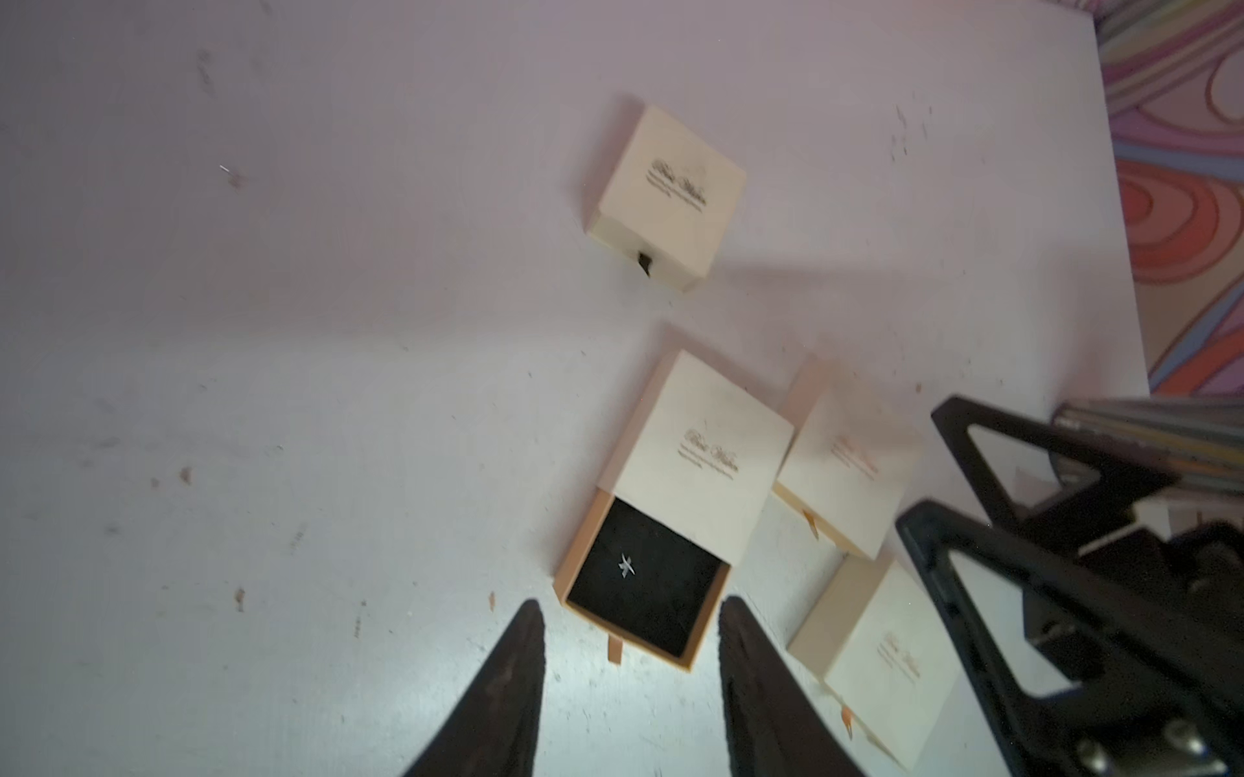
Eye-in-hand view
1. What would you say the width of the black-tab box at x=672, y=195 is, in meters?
The black-tab box at x=672, y=195: about 0.078 meters.
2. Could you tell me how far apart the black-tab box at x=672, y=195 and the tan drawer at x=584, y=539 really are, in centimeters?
20.1 centimeters or so.
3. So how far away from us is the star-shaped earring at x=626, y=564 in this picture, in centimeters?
Estimated at 25.5 centimeters.
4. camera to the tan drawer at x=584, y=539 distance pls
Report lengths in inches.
That's 9.8 inches.
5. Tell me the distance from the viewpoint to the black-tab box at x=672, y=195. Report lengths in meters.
About 0.270 meters.
